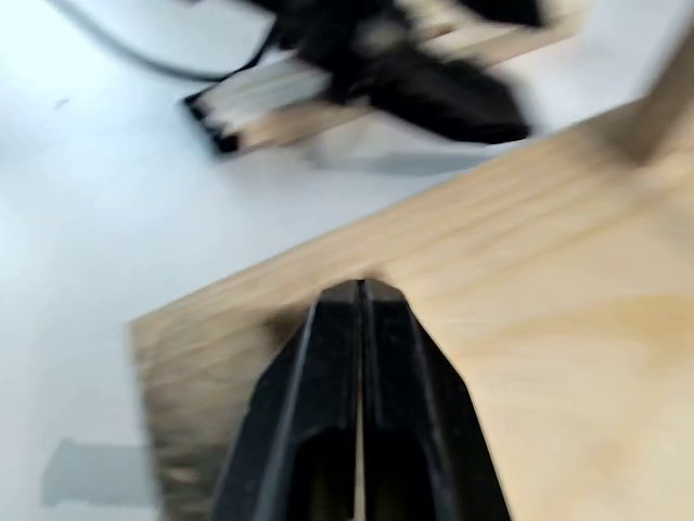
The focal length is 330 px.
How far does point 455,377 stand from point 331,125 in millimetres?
180

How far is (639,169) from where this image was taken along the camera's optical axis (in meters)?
0.130

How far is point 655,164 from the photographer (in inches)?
5.12

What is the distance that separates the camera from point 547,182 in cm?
12.5

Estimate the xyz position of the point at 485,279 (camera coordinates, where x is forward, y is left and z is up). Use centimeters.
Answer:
(11.1, -4.5, -0.1)

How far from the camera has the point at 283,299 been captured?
0.104 metres

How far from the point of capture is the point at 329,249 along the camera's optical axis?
115mm

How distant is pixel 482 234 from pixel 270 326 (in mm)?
79

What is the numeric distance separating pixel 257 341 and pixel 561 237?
0.110 meters

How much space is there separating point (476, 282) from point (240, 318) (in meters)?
0.077

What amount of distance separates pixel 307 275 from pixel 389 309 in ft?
0.144

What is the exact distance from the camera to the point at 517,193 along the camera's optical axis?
4.81 inches

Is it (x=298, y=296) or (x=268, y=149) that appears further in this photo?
(x=268, y=149)

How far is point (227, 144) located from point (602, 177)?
0.601ft

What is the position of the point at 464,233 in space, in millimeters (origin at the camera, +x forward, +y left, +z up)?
(117, -40, 15)

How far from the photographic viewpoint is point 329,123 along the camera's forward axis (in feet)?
0.654

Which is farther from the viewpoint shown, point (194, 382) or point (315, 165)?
point (315, 165)

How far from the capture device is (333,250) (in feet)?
0.376

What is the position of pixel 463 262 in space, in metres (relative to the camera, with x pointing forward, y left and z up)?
(0.114, -0.039, 0.005)

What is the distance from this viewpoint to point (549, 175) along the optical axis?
4.96 inches
